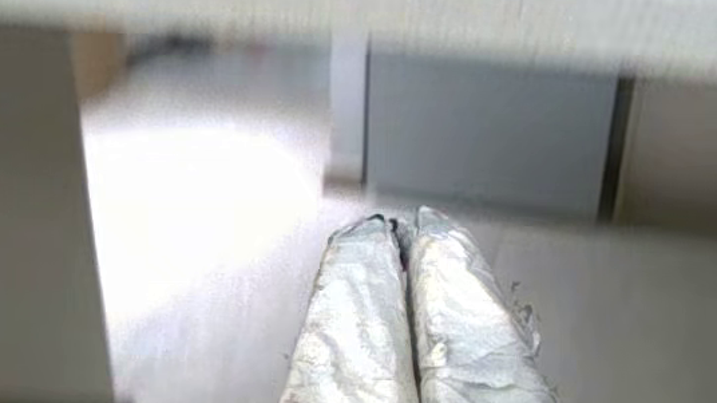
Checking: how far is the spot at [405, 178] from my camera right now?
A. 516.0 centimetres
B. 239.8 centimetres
B

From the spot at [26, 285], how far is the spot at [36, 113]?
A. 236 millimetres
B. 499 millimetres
A

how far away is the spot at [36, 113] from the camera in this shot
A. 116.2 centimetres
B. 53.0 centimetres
A

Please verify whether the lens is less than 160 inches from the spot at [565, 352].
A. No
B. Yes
B

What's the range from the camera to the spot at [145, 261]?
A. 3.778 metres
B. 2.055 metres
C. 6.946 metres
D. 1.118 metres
B

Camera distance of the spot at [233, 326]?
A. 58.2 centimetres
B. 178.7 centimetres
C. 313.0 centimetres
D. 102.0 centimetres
B

